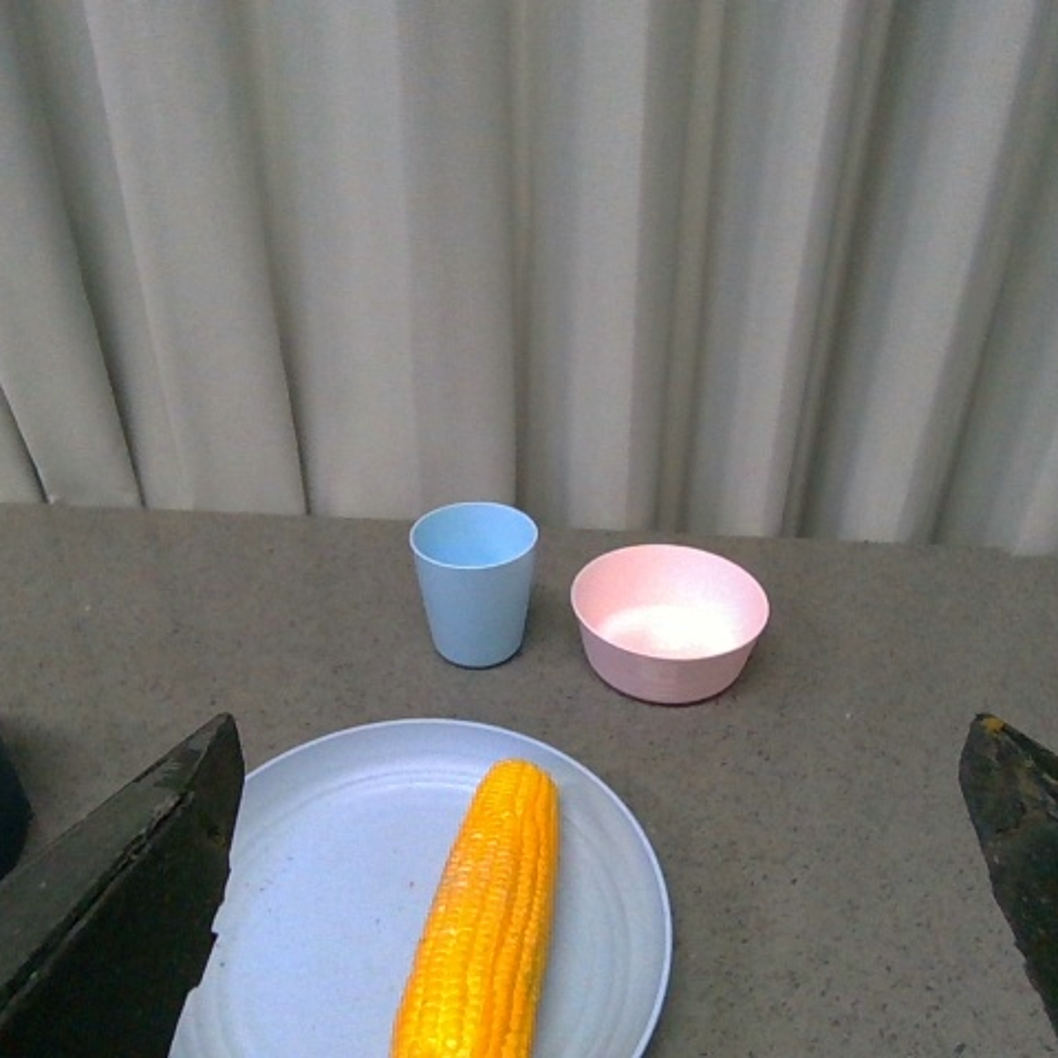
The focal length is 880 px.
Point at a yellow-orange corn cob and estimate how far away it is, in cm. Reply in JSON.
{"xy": [479, 964], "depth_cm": 31.9}
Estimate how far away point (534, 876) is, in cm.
36.2
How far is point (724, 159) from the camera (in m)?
0.588
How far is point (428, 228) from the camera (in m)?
0.588
